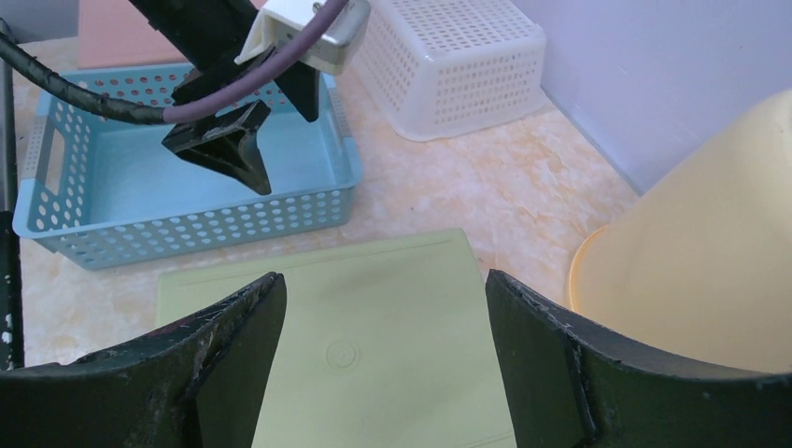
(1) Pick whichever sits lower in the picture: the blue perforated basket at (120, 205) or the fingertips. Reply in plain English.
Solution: In the picture, the fingertips appear lower than the blue perforated basket at (120, 205).
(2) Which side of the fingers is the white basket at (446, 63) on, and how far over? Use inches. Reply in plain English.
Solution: Measured left/right from the fingertips, the white basket at (446, 63) sits 2.7 in right.
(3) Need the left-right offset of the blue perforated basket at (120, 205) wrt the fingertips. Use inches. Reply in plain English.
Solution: To be in line with the blue perforated basket at (120, 205), the fingertips should slide 11.8 in left.
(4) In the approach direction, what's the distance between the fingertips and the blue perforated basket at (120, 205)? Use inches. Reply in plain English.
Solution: Moving straight along its axis, the tool tip reaches the level of the blue perforated basket at (120, 205) after 8.7 in.
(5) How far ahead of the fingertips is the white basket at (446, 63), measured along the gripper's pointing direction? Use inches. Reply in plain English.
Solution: Moving straight along its axis, the tool tip reaches the level of the white basket at (446, 63) after 15.6 in.
